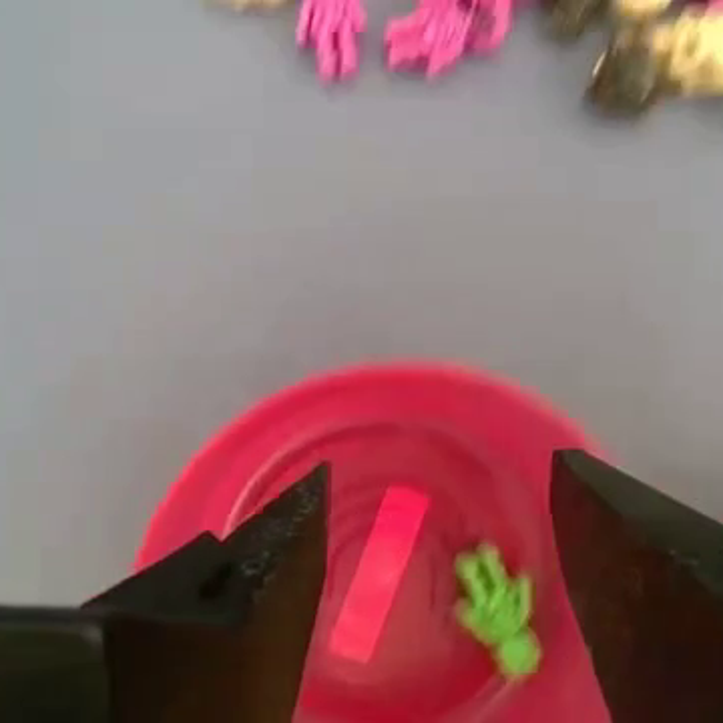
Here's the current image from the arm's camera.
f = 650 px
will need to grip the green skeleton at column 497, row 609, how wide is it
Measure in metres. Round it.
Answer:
0.02
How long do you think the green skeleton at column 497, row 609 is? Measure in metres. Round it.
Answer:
0.03
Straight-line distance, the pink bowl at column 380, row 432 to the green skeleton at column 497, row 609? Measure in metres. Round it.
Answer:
0.06
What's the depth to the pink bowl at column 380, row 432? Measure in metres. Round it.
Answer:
0.18
